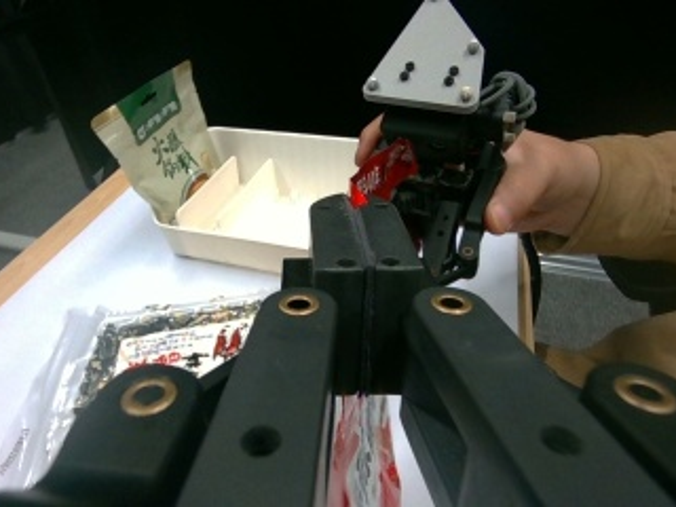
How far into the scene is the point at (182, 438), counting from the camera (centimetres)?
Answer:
5.4 centimetres
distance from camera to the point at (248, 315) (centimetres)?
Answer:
41.9 centimetres
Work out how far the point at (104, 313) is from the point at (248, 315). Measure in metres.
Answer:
0.143 metres
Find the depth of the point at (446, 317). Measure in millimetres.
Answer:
76 millimetres
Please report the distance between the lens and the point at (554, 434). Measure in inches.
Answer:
2.1 inches
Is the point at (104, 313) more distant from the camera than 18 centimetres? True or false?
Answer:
True
